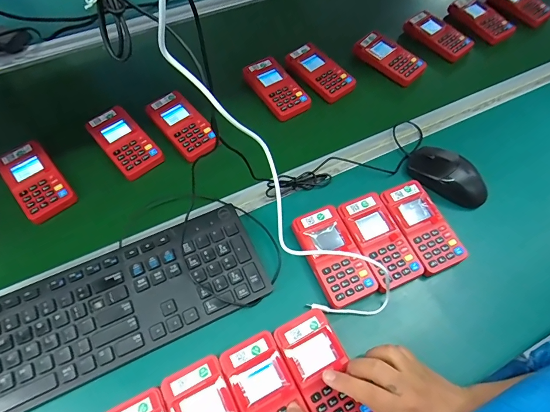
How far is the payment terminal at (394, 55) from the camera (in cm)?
64.1
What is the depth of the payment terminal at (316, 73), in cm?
61.6
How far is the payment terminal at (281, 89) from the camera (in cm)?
59.3
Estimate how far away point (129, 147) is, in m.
0.516
